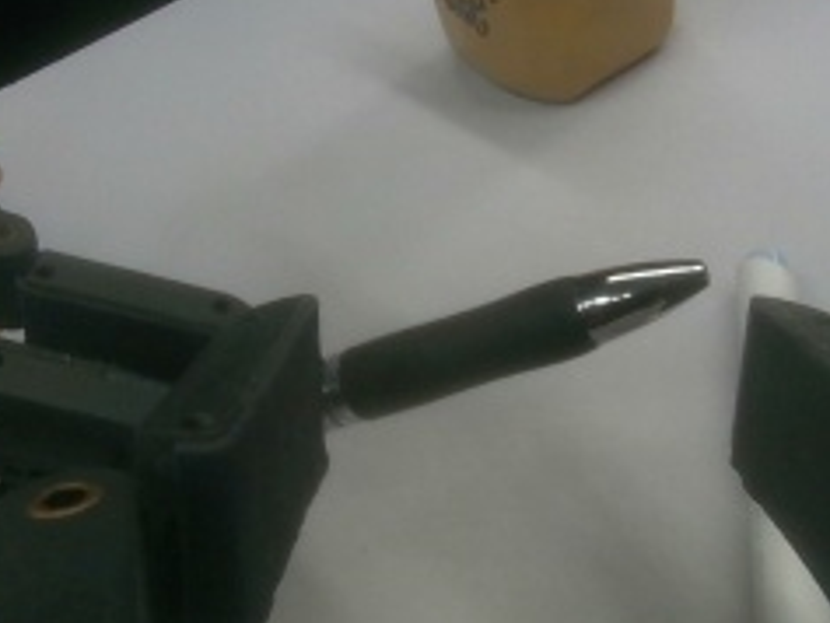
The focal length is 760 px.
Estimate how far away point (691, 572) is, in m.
0.140
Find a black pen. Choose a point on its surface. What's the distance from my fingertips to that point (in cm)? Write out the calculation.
Where the fingertips would meet: at (525, 341), depth ≈ 11.2 cm
Black pen: at (551, 323), depth ≈ 10.2 cm
Forward = object depth - fingertip depth = 10.2 - 11.2 = -1.0 cm
Right of the fingertips ≈ 0.3 cm
Down from the fingertips ≈ -0.3 cm
Distance = √(forward² + right² + down²) = √((-1.0)² + 0.3² + (-0.3)²) = 1.1 cm
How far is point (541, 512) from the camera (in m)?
0.156
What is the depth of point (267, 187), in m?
0.264
